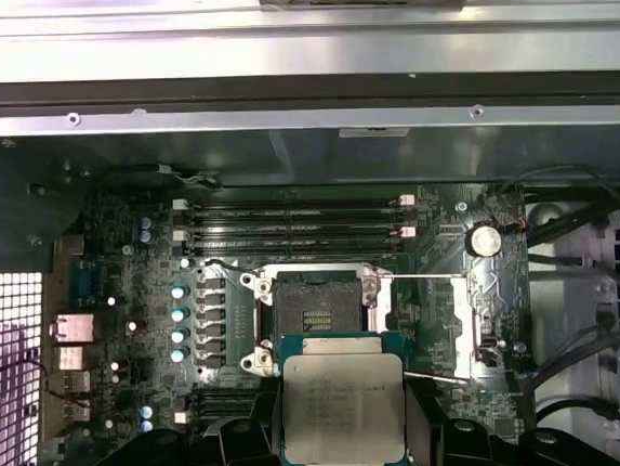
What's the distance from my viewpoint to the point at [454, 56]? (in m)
approximately 0.319 m
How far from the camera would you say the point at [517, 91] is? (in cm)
approximately 14.3 cm
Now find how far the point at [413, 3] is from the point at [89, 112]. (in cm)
approximately 27.0 cm
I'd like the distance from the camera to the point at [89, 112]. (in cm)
approximately 14.8 cm
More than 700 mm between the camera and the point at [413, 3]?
no
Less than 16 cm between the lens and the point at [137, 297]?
no
